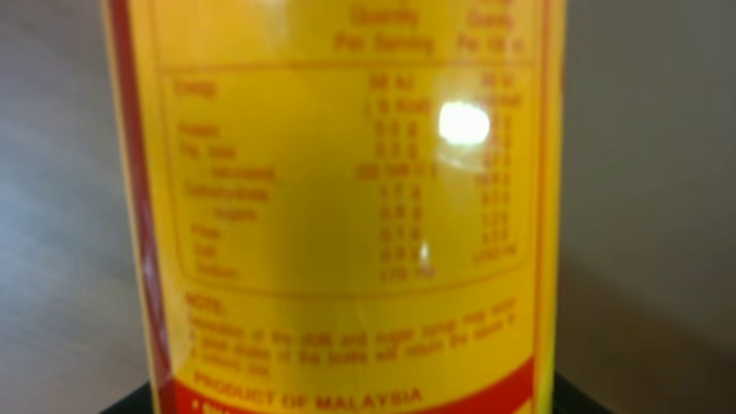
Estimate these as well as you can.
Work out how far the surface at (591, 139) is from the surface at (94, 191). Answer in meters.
0.388m
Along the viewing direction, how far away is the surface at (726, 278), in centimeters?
37.4cm
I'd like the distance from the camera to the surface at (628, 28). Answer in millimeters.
240mm
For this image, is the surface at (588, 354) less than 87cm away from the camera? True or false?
True
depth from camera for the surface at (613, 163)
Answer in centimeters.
31.9cm
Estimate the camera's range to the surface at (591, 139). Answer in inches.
12.2in
